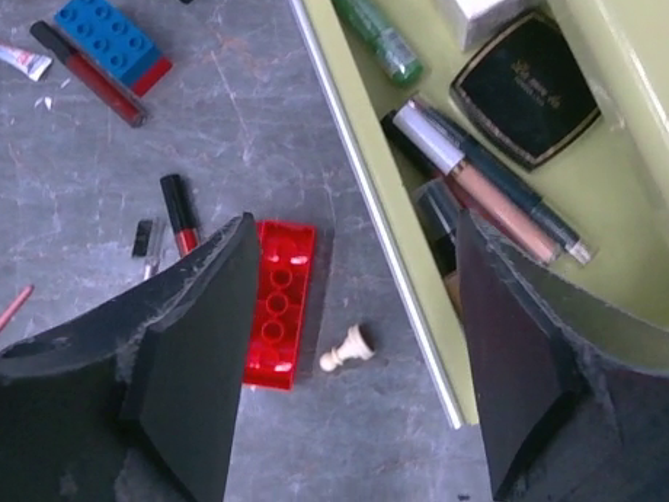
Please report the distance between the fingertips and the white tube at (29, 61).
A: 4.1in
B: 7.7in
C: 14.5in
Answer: C
